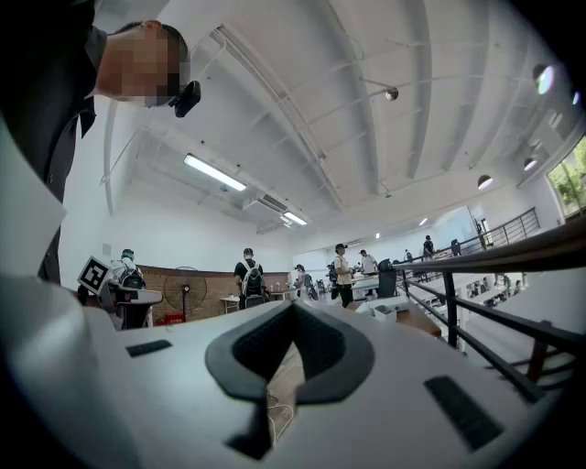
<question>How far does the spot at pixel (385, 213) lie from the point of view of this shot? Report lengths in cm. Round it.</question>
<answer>~418 cm</answer>
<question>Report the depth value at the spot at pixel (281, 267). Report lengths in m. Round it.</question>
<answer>~5.24 m</answer>
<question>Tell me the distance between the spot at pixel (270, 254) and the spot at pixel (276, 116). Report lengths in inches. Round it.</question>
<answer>~163 in</answer>
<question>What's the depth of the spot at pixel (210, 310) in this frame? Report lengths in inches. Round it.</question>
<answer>~105 in</answer>
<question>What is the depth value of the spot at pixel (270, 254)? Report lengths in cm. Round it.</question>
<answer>~492 cm</answer>
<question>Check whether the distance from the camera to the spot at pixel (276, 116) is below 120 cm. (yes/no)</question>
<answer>No</answer>
